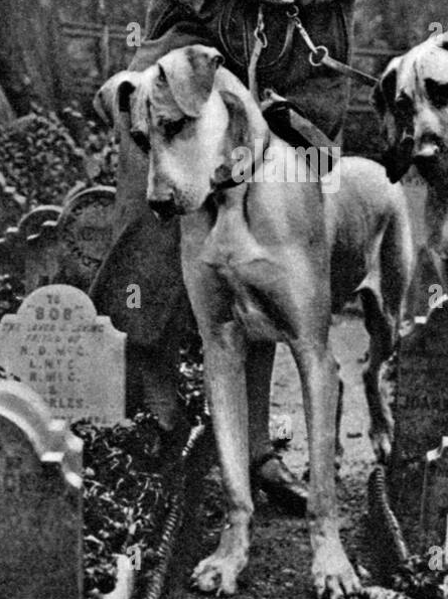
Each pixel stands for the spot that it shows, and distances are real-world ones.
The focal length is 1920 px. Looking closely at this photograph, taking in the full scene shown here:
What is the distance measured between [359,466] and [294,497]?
0.42m

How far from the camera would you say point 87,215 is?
6458 mm

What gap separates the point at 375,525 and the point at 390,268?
0.73m

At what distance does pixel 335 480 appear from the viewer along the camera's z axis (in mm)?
5235

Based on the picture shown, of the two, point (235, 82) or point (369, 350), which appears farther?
point (369, 350)

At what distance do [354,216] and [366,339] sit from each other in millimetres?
1679

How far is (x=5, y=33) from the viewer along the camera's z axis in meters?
7.68

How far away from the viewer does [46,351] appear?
5567 millimetres

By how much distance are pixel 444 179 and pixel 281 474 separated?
1.12 metres

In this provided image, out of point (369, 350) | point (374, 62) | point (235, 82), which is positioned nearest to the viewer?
point (235, 82)

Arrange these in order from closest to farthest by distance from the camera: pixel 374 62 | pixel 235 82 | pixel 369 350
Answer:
pixel 235 82
pixel 369 350
pixel 374 62

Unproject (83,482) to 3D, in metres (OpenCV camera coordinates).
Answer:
(-0.36, 0.47, 5.01)

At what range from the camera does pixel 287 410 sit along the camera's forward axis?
616 centimetres

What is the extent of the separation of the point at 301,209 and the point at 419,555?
3.05 ft

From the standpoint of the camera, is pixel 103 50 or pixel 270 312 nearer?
pixel 270 312

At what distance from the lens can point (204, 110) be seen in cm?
469

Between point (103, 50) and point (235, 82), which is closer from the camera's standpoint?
point (235, 82)

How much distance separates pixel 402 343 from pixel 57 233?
165cm

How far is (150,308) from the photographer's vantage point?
18.7ft

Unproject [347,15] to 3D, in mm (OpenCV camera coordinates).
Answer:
(334, -767, 5150)

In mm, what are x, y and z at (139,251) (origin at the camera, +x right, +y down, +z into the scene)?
(-248, -142, 5639)

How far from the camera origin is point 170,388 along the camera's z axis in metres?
5.71

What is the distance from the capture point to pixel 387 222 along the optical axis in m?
5.40
